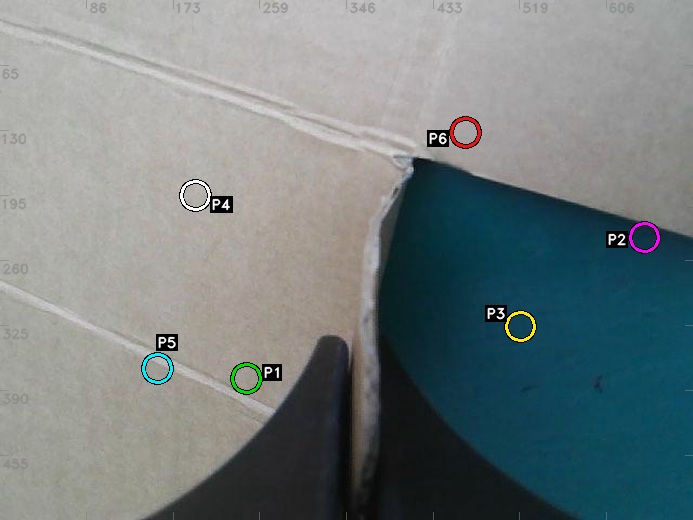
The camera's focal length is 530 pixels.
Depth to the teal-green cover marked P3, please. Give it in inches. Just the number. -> 6.2
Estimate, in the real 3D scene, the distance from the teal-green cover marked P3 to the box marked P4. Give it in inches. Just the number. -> 4.4
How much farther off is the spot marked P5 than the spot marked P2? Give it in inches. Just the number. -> 3.0
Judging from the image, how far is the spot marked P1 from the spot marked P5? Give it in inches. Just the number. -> 1.6
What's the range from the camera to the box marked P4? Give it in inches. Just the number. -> 7.1
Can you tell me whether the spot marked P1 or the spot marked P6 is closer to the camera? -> spot marked P6
